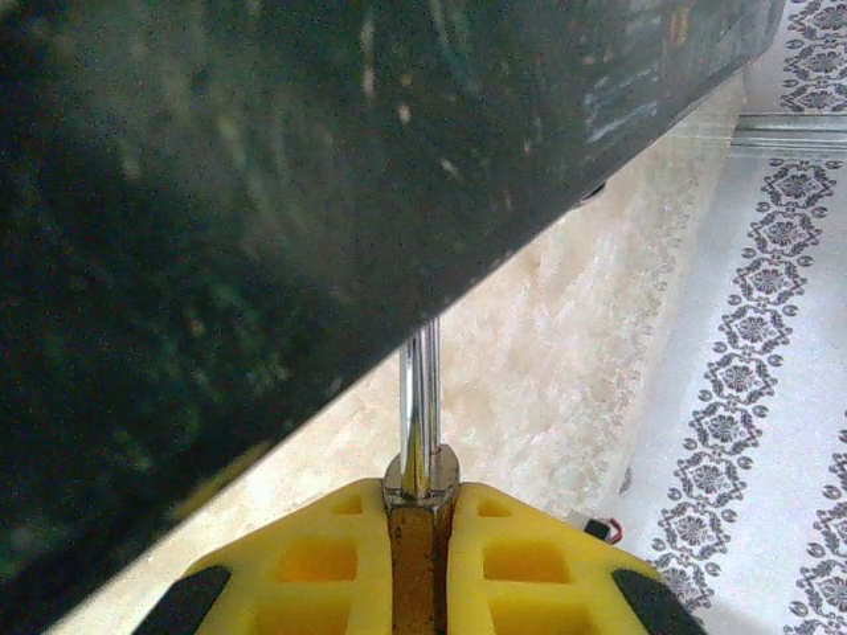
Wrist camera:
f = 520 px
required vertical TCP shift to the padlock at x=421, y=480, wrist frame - up 1.1 centimeters
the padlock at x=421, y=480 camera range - 8.5 centimeters
